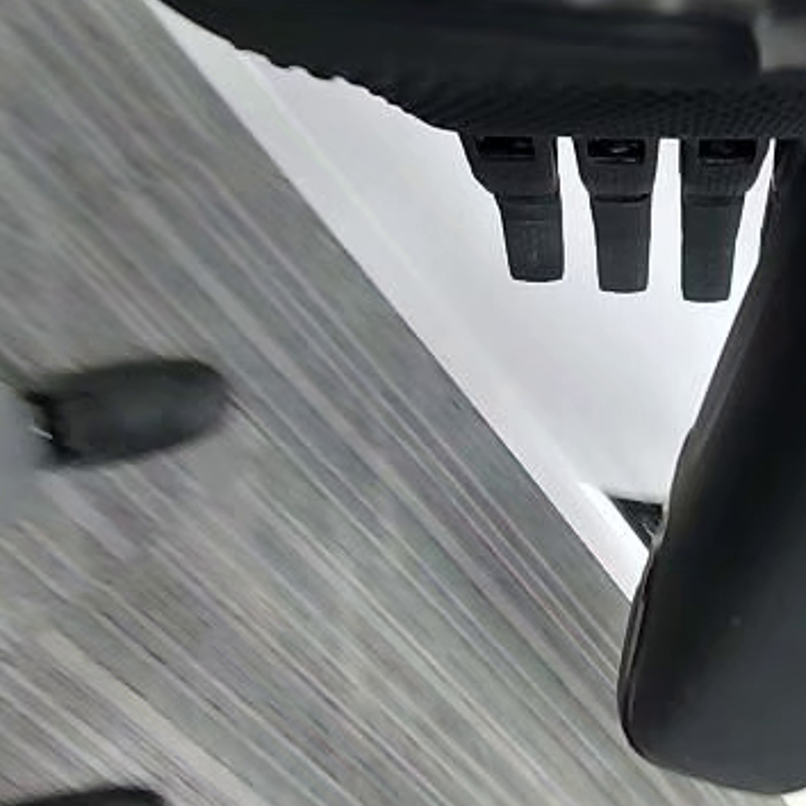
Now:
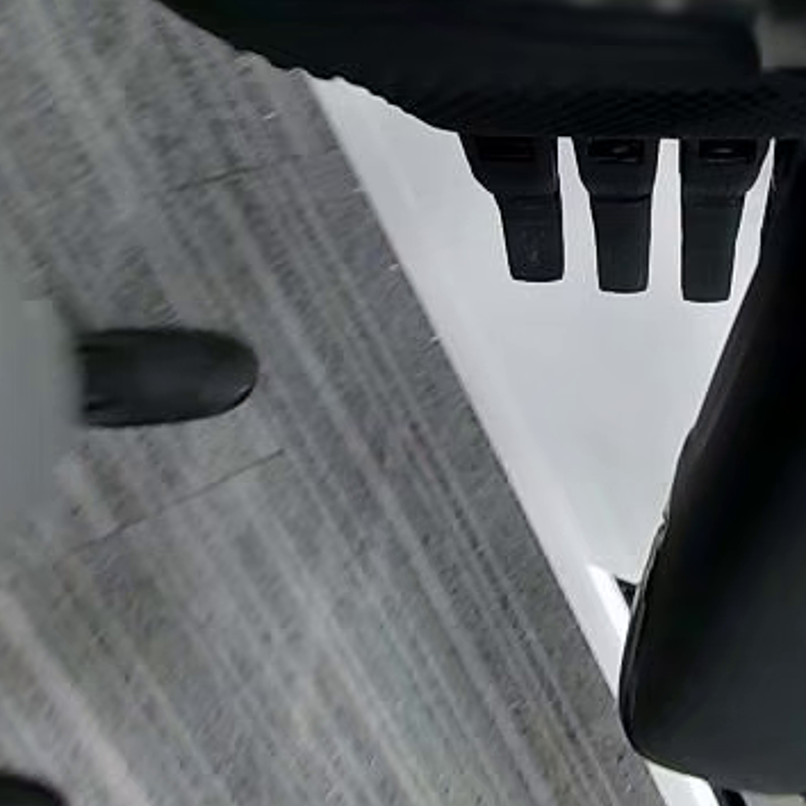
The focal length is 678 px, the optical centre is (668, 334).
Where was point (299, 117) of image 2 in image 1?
[200, 112]
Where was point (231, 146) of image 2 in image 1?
[138, 156]
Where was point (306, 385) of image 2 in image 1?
[277, 377]
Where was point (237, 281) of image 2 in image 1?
[184, 292]
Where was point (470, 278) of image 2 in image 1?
[421, 249]
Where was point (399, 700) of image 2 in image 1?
[438, 638]
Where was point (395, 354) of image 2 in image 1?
[357, 332]
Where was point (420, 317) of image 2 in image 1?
[372, 292]
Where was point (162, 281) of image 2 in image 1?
[108, 302]
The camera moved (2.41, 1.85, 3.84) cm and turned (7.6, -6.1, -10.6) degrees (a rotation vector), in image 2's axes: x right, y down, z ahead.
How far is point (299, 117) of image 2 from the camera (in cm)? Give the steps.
Same point in image 1: (200, 112)
Lens distortion: small
With the camera's turn undone = (200, 112) rotated by (-7.6, 6.1, 10.6) degrees = (350, 151)
Disparity in x = 350 - 299 = 51 px
Pixels from centre = 350 - 668 = -318 px
Depth = (focal length × move right - pixels from centre × move ahead) / disparity = (678 × 2.41 - (-318) × 3.84) / 51 = (1633.98 - (-1221.12)) / 51 = 2855.1 / 51 = 56.0 cm
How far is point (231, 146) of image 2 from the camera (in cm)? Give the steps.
Same point in image 1: (138, 156)
Lens distortion: small
With the camera's turn undone = (138, 156) rotated by (-7.6, 6.1, 10.6) degrees = (289, 180)
Disparity in x = 289 - 231 = 58 px
Pixels from centre = 289 - 668 = -379 px
Depth = (focal length × move right - pixels from centre × move ahead) / disparity = (678 × 2.41 - (-379) × 3.84) / 58 = (1633.98 - (-1455.36)) / 58 = 3089.34 / 58 = 53.3 cm
